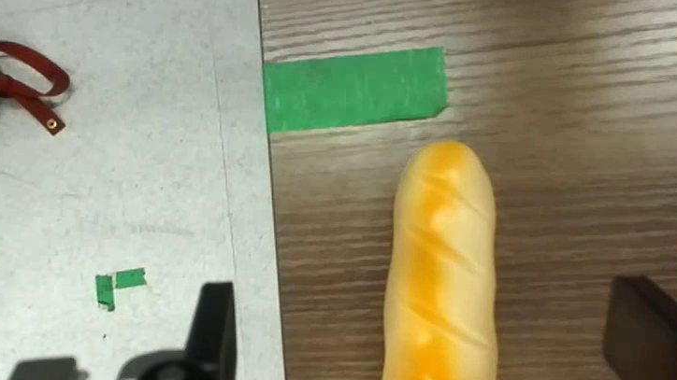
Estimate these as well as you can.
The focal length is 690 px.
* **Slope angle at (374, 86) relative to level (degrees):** 1°
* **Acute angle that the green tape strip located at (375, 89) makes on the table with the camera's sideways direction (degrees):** 4°
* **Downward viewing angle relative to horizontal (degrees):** 83°
